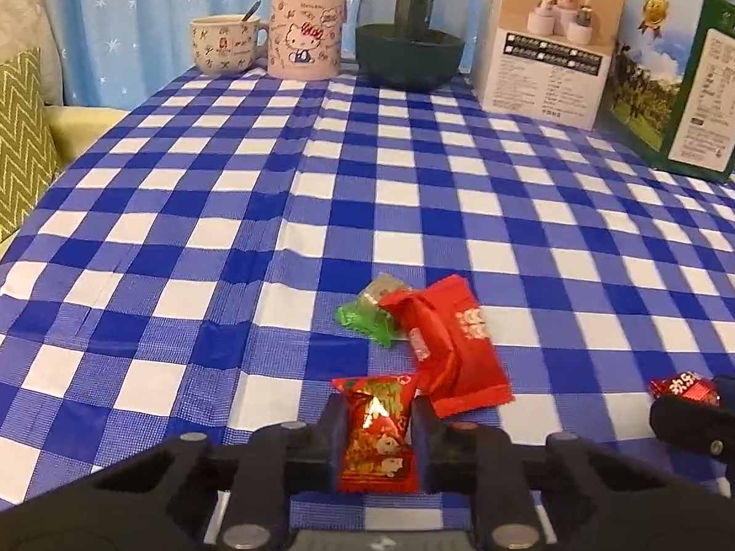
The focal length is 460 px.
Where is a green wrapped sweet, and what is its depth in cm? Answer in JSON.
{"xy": [370, 311], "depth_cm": 20.7}
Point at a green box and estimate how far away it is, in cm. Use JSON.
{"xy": [697, 83], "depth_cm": 33.6}
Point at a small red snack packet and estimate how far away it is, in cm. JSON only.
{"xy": [377, 434], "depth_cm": 14.2}
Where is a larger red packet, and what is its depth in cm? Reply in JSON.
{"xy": [453, 351], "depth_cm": 18.0}
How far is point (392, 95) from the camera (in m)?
0.453
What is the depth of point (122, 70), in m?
0.861
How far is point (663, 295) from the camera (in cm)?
25.6
